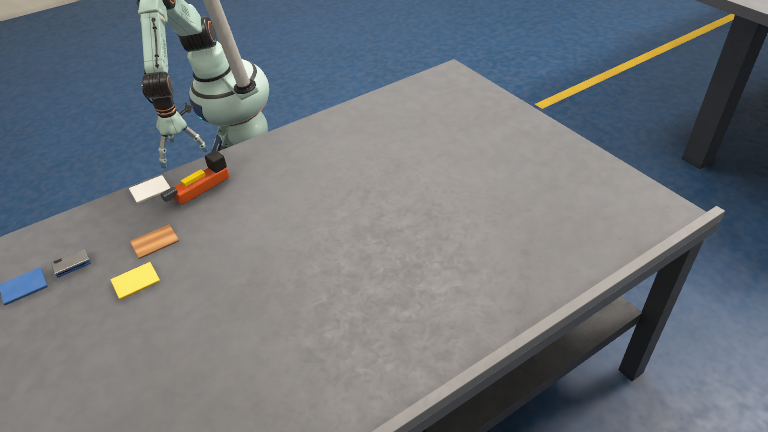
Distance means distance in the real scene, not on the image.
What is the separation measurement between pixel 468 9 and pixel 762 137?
2461mm

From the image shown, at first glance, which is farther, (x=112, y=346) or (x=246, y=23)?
(x=246, y=23)

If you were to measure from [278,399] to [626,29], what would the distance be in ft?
13.939

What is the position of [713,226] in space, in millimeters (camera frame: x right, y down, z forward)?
(1011, 32, 1834)

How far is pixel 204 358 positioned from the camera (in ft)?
5.099

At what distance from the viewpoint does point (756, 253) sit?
2.879 meters

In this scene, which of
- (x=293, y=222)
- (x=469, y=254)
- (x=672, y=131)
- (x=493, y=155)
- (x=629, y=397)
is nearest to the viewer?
(x=469, y=254)

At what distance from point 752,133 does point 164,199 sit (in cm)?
337.2

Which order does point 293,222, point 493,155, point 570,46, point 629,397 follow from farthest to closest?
1. point 570,46
2. point 629,397
3. point 493,155
4. point 293,222

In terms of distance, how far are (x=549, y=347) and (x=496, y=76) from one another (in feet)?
8.348

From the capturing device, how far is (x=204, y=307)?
167.9cm

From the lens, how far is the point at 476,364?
146.0 centimetres

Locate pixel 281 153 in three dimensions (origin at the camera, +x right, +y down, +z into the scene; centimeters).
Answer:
(-37.6, -22.9, 219.3)

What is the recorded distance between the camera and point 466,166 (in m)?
2.090

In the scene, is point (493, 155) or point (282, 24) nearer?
point (493, 155)

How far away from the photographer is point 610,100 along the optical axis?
390.2cm

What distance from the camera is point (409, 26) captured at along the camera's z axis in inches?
189.41

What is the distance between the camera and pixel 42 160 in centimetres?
368.6

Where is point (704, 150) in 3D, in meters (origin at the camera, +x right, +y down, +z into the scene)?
(1.758, -0.359, 3.278)

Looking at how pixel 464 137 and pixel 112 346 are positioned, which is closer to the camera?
pixel 112 346

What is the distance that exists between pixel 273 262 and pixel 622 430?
1.478 meters

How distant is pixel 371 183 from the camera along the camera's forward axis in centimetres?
204.5

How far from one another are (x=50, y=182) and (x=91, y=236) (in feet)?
6.331
